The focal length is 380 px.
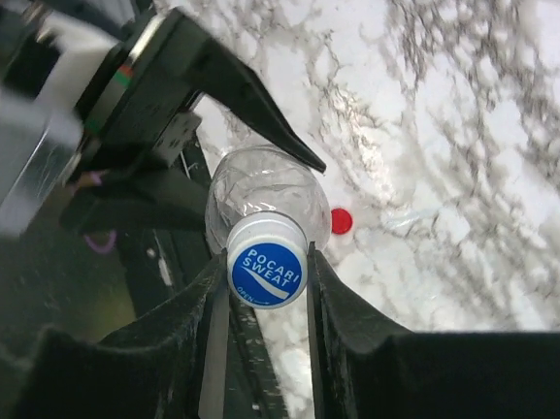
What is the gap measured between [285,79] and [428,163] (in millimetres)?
215

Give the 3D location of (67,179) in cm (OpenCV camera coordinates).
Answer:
(-9.0, -1.3, 16.2)

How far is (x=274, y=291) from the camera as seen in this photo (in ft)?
0.424

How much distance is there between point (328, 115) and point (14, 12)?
1.378 feet

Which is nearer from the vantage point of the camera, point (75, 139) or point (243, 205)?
point (75, 139)

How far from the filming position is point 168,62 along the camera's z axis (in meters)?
0.142

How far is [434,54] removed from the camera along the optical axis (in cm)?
46.5

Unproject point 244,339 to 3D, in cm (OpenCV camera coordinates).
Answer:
(-0.7, 2.7, 7.8)

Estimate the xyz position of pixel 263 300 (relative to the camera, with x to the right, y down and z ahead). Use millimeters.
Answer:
(-5, 30, 127)

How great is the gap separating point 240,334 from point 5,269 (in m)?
0.646

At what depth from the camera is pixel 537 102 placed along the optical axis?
0.430m

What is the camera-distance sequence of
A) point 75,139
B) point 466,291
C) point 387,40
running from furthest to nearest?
point 387,40 → point 466,291 → point 75,139

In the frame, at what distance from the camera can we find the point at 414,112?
18.16 inches

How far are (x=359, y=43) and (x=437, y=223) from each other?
25.1cm

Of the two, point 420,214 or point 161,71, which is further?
point 420,214

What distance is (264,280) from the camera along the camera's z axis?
129 millimetres

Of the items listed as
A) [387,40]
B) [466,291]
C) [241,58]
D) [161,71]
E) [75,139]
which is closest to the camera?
[75,139]

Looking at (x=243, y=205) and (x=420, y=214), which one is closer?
(x=243, y=205)

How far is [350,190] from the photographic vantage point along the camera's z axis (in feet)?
1.534

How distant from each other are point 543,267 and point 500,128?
6.41 inches

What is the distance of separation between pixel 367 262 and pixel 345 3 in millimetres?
341

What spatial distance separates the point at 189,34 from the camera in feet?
0.455

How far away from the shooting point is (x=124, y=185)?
18.2 centimetres
